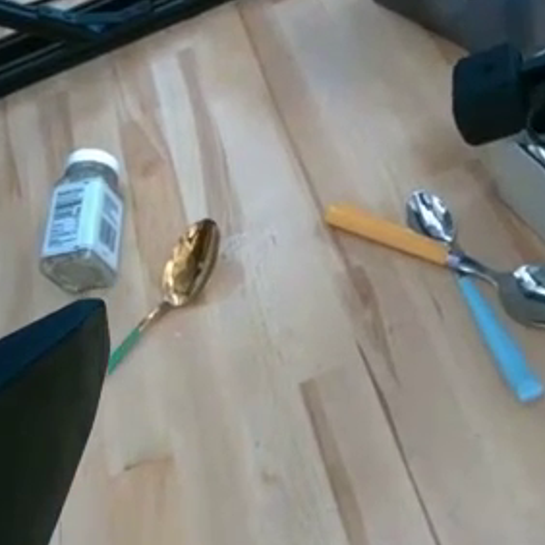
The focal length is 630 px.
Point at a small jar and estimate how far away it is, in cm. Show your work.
Location: (82, 246)
Endpoints: (49, 218), (121, 224)
Size in the image = sqrt((121 - 49)^2 + (224 - 218)^2) = 72 px
Physical size ≈ 5.3 cm
Depth = focal length * physical size / size in the image = 630 * 5.3 / 72 = 46.4 cm
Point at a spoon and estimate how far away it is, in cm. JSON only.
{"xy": [198, 250], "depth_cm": 44.3}
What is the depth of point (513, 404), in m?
0.35
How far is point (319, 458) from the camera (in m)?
0.36
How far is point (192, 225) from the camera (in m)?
0.49
